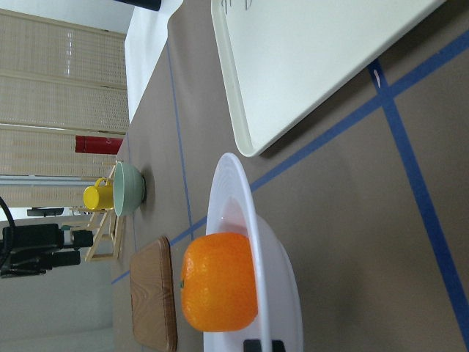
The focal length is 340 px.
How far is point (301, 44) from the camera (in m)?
0.327
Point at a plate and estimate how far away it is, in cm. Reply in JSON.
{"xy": [231, 210], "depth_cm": 26.0}
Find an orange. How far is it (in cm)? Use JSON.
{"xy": [218, 300], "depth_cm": 18.9}
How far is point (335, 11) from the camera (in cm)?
28.9
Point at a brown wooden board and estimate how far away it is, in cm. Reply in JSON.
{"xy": [154, 311], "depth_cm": 69.6}
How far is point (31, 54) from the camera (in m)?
1.952
